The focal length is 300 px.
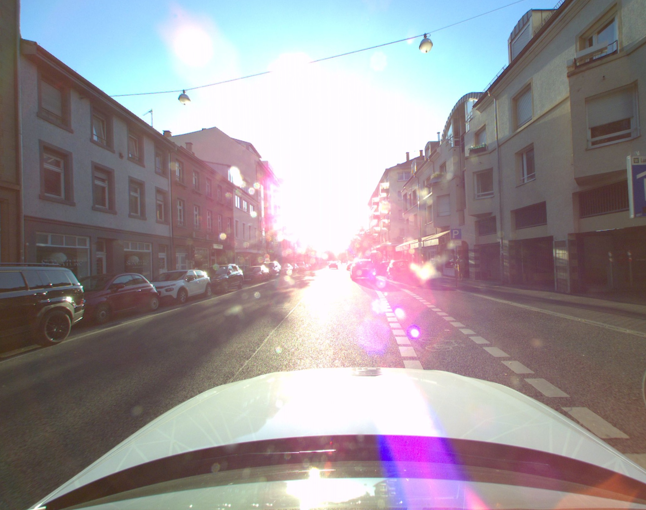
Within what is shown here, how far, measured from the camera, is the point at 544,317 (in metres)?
6.98

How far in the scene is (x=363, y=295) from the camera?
13.1 metres

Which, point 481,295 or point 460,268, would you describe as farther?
point 460,268

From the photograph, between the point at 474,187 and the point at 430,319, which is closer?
the point at 430,319

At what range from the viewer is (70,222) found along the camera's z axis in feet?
44.4

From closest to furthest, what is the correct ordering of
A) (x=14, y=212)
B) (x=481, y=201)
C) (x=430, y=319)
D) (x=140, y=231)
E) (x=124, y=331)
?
1. (x=430, y=319)
2. (x=124, y=331)
3. (x=14, y=212)
4. (x=481, y=201)
5. (x=140, y=231)

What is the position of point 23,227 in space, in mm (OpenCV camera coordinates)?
(-10479, -956, 11658)

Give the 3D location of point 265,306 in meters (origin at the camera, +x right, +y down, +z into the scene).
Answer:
(-1.96, 1.81, 10.73)

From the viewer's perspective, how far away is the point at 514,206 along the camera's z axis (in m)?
13.8

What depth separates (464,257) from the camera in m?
18.7

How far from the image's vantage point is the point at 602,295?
31.3ft

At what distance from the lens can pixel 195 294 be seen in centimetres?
1473

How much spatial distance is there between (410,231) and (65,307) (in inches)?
1291

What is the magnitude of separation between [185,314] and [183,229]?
14.2 meters

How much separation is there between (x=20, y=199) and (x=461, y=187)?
23.3 m

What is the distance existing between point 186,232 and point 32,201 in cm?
1097

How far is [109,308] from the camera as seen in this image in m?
9.84

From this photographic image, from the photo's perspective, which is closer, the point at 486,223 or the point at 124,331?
the point at 124,331

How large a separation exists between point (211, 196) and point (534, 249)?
25251mm

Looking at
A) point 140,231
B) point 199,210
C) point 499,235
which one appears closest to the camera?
point 499,235

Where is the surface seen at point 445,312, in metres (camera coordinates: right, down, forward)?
(3.56, 1.63, 8.24)

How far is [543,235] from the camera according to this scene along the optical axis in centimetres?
1212

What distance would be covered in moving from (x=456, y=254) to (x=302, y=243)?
109 ft
